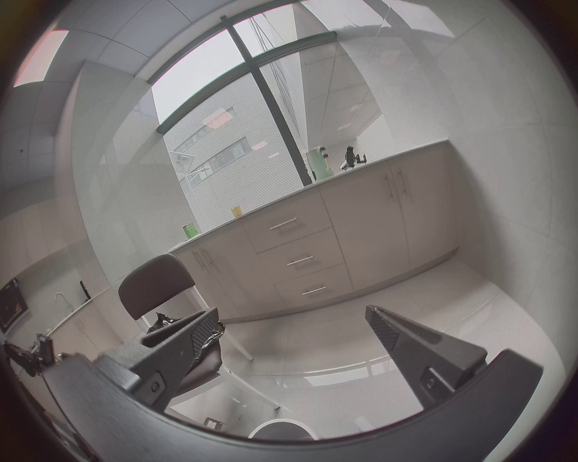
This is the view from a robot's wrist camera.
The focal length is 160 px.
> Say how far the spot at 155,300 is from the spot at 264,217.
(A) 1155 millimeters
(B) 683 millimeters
(B)
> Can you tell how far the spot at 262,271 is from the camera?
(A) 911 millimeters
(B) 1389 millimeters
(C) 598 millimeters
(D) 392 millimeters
(A)
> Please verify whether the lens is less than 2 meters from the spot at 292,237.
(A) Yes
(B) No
(A)
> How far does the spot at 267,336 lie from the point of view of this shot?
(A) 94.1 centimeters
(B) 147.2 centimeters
(A)
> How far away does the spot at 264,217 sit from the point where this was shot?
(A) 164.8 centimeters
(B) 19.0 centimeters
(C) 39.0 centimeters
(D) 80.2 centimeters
(D)
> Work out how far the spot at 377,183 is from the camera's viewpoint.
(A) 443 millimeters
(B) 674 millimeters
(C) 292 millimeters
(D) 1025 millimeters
(B)
